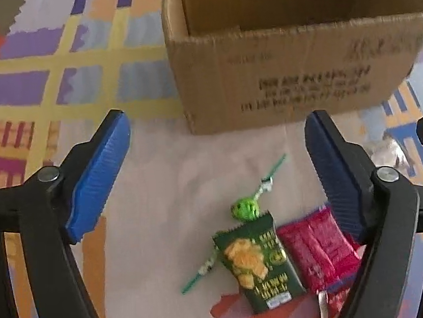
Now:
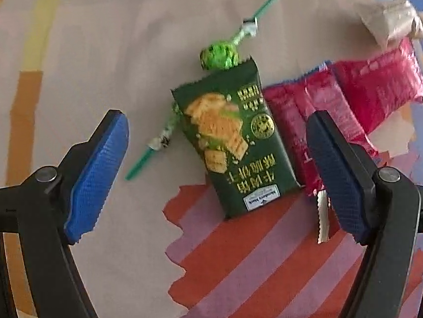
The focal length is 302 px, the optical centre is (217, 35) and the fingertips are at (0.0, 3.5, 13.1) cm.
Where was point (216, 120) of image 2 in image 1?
[245, 256]
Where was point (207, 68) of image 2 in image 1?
[236, 218]
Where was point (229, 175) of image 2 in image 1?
[256, 288]
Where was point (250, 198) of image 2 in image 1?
[271, 301]
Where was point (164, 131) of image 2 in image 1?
[208, 261]
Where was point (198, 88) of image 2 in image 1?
[231, 236]
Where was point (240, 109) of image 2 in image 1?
[261, 248]
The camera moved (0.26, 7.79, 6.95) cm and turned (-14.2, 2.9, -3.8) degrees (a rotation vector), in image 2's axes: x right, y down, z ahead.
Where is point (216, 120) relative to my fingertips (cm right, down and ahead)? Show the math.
Match in image 1: (245, 256)
Lens distortion: too large to triangulate
Depth ≈ 16.4 cm
Right of the camera = (x − centre x) × depth / focal length = (216 − 217) × 16.4 / 302 = -0.1 cm
Down from the camera = (y − centre y) × depth / focal length = (120 − 35) × 16.4 / 302 = 4.6 cm
Offset = (right, down, depth) − fingertips = (-0.1, 4.6, 16.4) − (0.0, 3.5, 13.1) = (-0.1, 1.1, 3.3) cm
Between the fingers? no
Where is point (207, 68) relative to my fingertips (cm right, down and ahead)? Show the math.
Match in image 1: (236, 218)
Lens distortion: too large to triangulate
Depth ≈ 19.4 cm
Right of the camera = (x − centre x) × depth / focal length = (207 − 217) × 19.4 / 302 = -0.6 cm
Down from the camera = (y − centre y) × depth / focal length = (68 − 35) × 19.4 / 302 = 2.1 cm
Offset = (right, down, depth) − fingertips = (-0.6, 2.1, 19.4) − (0.0, 3.5, 13.1) = (-0.6, -1.4, 6.3) cm
Between the fingers? no
